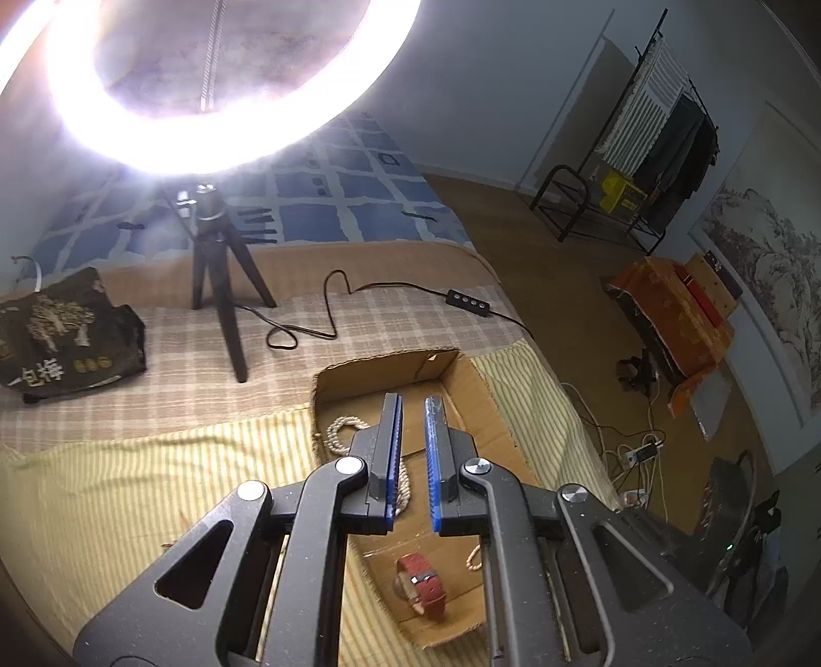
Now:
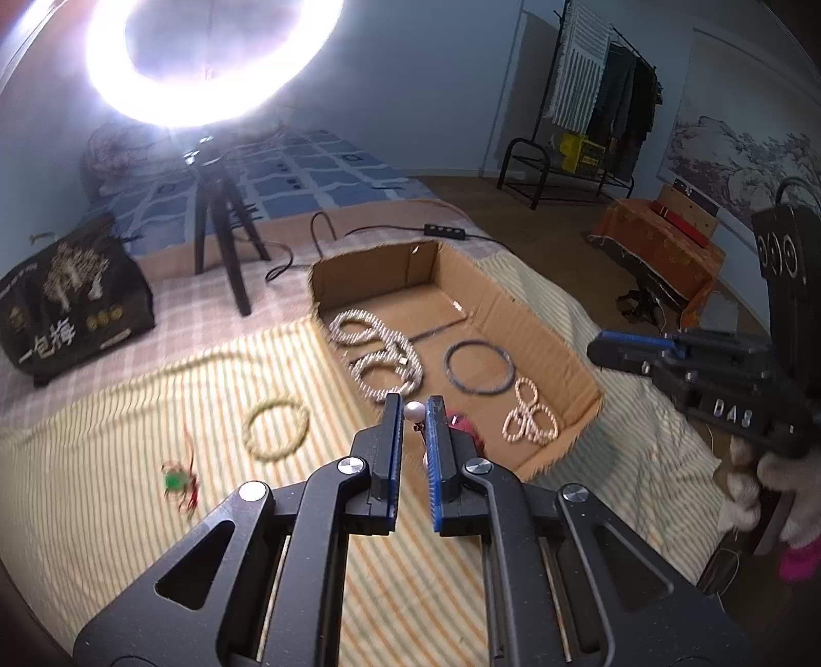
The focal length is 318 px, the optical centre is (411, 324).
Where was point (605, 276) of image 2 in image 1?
[613, 333]
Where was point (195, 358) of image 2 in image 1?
[187, 435]
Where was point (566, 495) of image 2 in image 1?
on the gripper
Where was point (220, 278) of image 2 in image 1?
[218, 327]
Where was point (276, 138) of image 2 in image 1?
hidden
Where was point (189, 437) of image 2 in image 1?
[184, 519]
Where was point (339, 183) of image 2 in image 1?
[368, 198]
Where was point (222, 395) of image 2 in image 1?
[215, 483]
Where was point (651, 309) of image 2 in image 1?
[648, 382]
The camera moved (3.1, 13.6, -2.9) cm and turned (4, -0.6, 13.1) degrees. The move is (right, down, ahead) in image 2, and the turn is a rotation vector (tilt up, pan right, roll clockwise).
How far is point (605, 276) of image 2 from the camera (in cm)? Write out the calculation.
In image 1: (613, 333)
Lens distortion: too large to triangulate
Depth by eye ≈ 125.9 cm
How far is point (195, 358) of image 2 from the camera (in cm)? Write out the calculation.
In image 1: (187, 435)
Lens distortion: too large to triangulate
Depth by eye ≈ 25.8 cm
